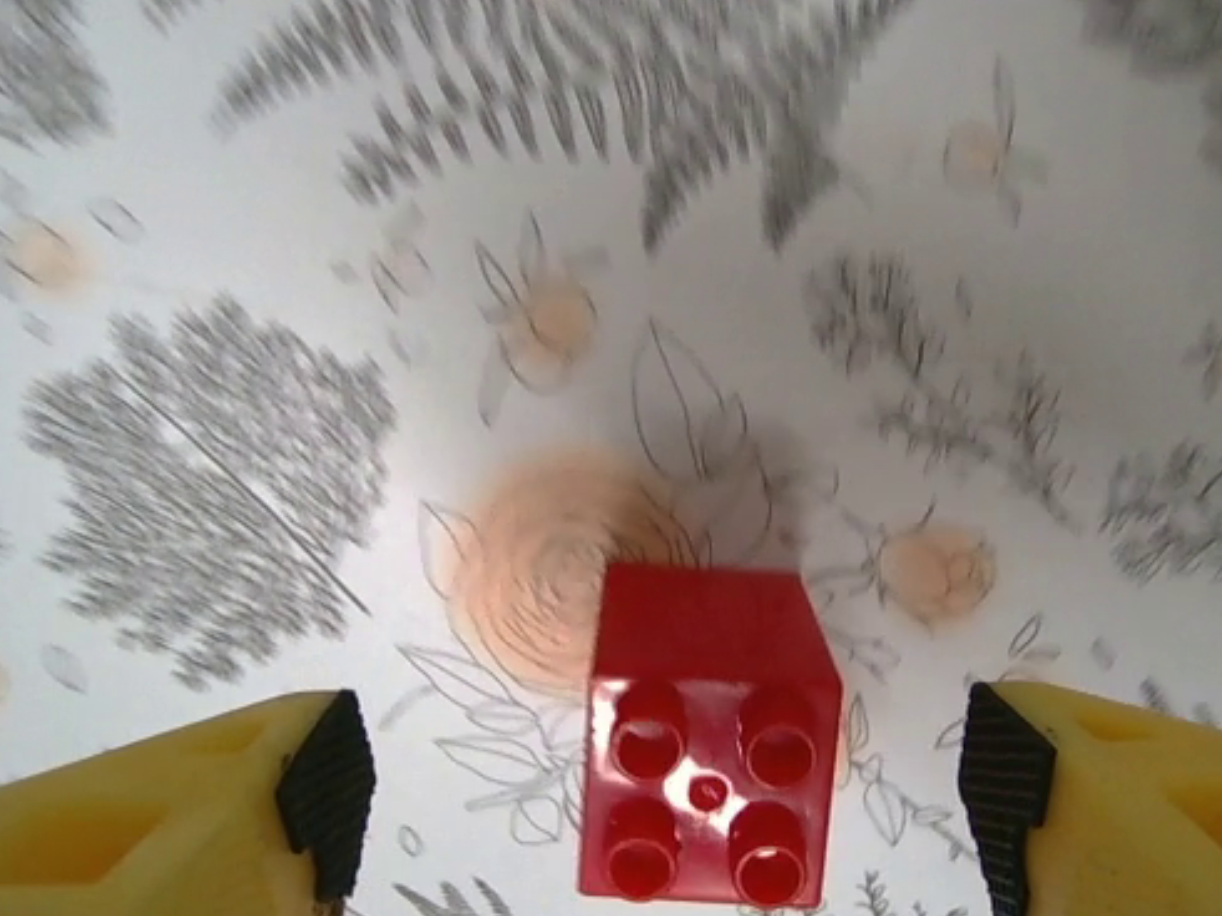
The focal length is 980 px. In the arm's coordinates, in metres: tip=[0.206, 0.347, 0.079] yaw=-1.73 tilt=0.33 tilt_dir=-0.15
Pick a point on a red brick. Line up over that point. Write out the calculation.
Red brick: pixel (708, 762)
Spot straight below the gripper: (665, 589)
Gap right in the picture ≈ 0.005 m
Gap up in the picture ≈ -0.015 m
Picture right, in the arm's axes = (cos(yaw), sin(yaw)) = (cos(-1.73), sin(-1.73)) = (-0.159, -0.987)
Picture up, in the arm's axes = (-sin(yaw), cos(yaw)) = (0.987, -0.159)
Move = gap right × picture right + gap up × picture up = 0.005 × (-0.159, -0.987) + (-0.015) × (0.987, -0.159) = (-0.016, -0.003) m
New position = tip + move = (0.206, 0.347) + (-0.016, -0.003) = (0.190, 0.344) m
Distance to move = √((-0.016)² + (-0.003)²) = 0.016 m
Lined up before the move (within 0.02 m)? 0.016 < 0.02, so yes
